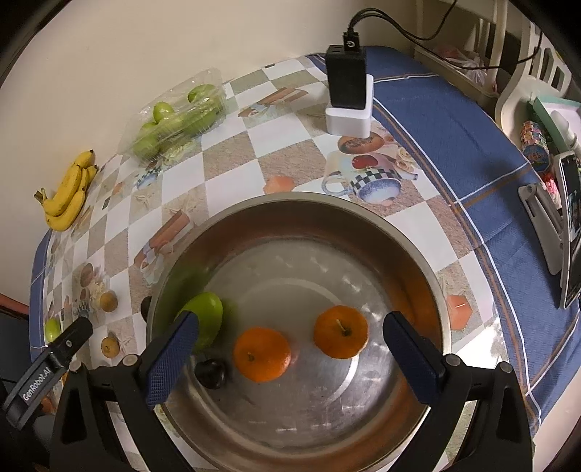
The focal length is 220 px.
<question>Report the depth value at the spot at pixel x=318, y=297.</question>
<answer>17.0 centimetres</answer>
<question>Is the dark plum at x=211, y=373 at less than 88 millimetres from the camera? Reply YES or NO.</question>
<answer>NO</answer>
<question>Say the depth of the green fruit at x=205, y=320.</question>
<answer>15.9 centimetres</answer>
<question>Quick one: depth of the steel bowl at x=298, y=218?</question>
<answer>17.6 centimetres</answer>
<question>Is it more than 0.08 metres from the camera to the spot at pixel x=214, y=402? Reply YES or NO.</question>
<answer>YES</answer>
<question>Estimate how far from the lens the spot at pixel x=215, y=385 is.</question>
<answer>14.9 centimetres</answer>
